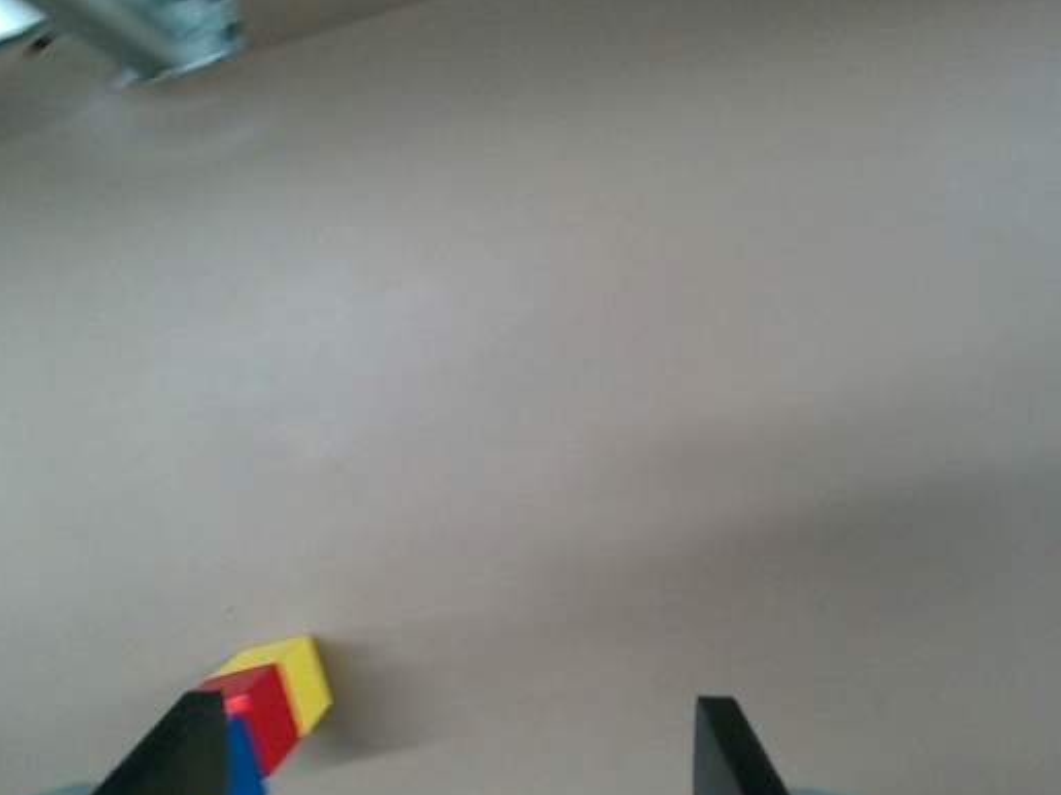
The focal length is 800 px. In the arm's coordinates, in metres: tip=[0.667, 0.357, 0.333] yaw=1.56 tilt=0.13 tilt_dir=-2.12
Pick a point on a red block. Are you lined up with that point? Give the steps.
Red block: pixel (254, 693)
Where the gripper would land: (560, 497)
Offset right in the image ≈ -0.164 m
Offset up in the image ≈ -0.099 m
Image right, in the arm's axes = (cos(yaw), sin(yaw)) = (cos(1.56), sin(1.56)) = (0.011, 1.000)
Image up, in the arm's axes = (-sin(yaw), cos(yaw)) = (-1.000, 0.011)
Move = offset right · image right + offset up · image up = -0.164 · (0.011, 1.000) + (-0.099) · (-1.000, 0.011) = (0.097, -0.165) m
Target = tip + move = (0.667, 0.357) + (0.097, -0.165) = (0.764, 0.192) m
Distance to move = √(0.097² + (-0.165)²) = 0.191 m
Lined up (within 0.02 m)? 0.191 ≥ 0.02, so no
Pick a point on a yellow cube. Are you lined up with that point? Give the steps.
Yellow cube: pixel (295, 655)
Where the gripper would land: (560, 497)
Offset right in the image ≈ -0.164 m
Offset up in the image ≈ -0.098 m
Image right, in the arm's axes = (cos(yaw), sin(yaw)) = (cos(1.56), sin(1.56)) = (0.011, 1.000)
Image up, in the arm's axes = (-sin(yaw), cos(yaw)) = (-1.000, 0.011)
Move = offset right · image right + offset up · image up = -0.164 · (0.011, 1.000) + (-0.098) · (-1.000, 0.011) = (0.096, -0.165) m
Target = tip + move = (0.667, 0.357) + (0.096, -0.165) = (0.763, 0.192) m
Distance to move = √(0.096² + (-0.165)²) = 0.191 m
Lined up (within 0.02 m)? 0.191 ≥ 0.02, so no
